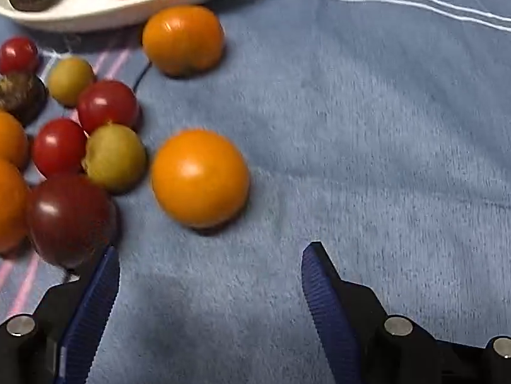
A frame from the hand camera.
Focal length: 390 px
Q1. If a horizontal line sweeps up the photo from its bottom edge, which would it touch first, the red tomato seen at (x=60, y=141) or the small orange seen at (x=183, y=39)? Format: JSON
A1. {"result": "the red tomato"}

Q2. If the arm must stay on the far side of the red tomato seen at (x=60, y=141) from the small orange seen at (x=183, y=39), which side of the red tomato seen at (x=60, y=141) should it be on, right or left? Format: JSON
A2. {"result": "left"}

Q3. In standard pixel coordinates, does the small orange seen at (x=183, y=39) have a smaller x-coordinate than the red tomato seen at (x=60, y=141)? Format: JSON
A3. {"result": "no"}

